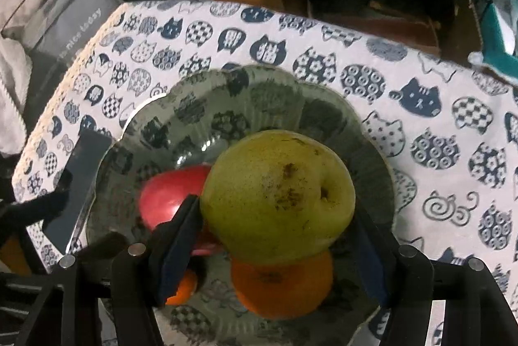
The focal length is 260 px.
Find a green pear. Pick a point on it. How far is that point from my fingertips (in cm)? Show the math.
Where the fingertips would meet: pixel (273, 206), depth: about 12.9 cm
Green pear: pixel (278, 195), depth: about 8.1 cm
Ahead = object depth - fingertip depth = 8.1 - 12.9 = -4.8 cm
Right of the fingertips: about 0.1 cm
Down from the fingertips: about -1.7 cm
Total distance = sqrt(ahead^2 + right^2 + down^2) = sqrt((-4.8)^2 + 0.1^2 + (-1.7)^2) = 5.1 cm
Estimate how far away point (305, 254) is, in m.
0.087
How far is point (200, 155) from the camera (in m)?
0.238
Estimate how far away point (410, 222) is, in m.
0.157
